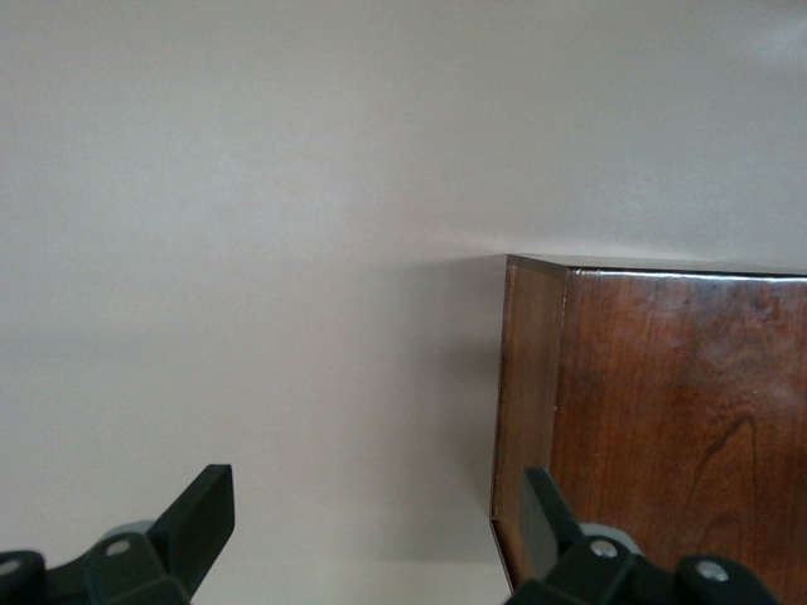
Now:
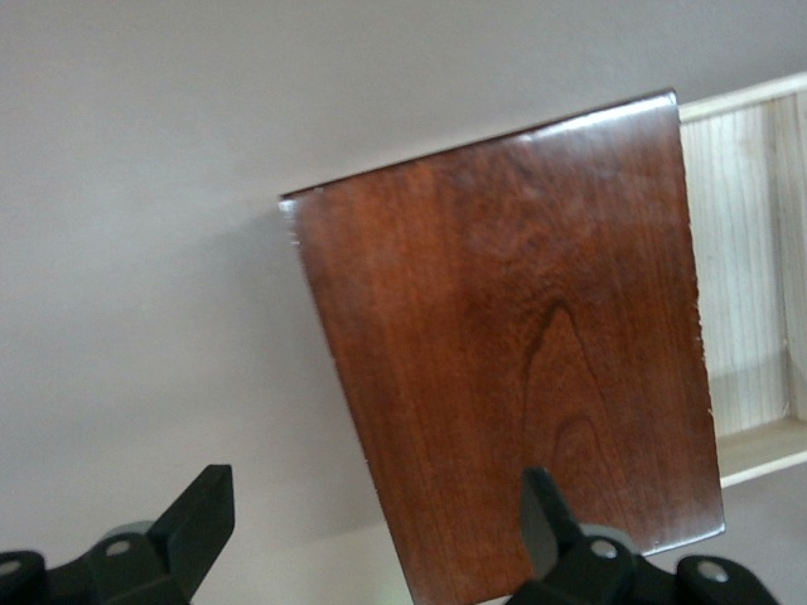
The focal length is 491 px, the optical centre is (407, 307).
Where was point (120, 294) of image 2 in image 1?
[308, 286]
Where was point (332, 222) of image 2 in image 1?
[598, 299]
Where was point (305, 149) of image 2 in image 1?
[510, 216]
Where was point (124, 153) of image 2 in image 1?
[361, 173]
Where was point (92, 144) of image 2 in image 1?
[339, 158]
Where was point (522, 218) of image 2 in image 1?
[742, 341]
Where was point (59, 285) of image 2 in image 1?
[261, 263]
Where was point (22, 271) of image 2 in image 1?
[235, 242]
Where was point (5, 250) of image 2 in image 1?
[230, 220]
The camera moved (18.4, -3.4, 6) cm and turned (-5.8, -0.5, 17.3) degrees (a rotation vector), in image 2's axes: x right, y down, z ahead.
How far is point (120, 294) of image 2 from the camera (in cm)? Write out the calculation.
Same point in image 1: (308, 286)
Lens distortion: small
Corrected for the turn = (308, 286) rotated by (5.8, 0.5, -17.3) degrees = (303, 267)
Parallax in x = 303 − 120 = 183 px
Pixels from centre = 303 − 407 = -104 px
Depth = (focal length × move right − pixels from centre × move ahead) ÷ parallax = (491 × 18.4 − (-104) × 6) ÷ 183 = (9034.4 − (-624)) ÷ 183 = 9658.4 ÷ 183 = 52.8 cm
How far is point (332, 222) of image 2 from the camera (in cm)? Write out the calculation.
Same point in image 1: (598, 299)
Lens distortion: small
Corrected for the turn = (598, 299) rotated by (5.8, 0.5, -17.3) degrees = (587, 191)
Parallax in x = 587 − 332 = 255 px
Pixels from centre = 587 − 407 = 180 px
Depth = (focal length × move right − pixels from centre × move ahead) ÷ parallax = (491 × 18.4 − 180 × 6) ÷ 255 = (9034.4 − 1080) ÷ 255 = 7954.4 ÷ 255 = 31.2 cm
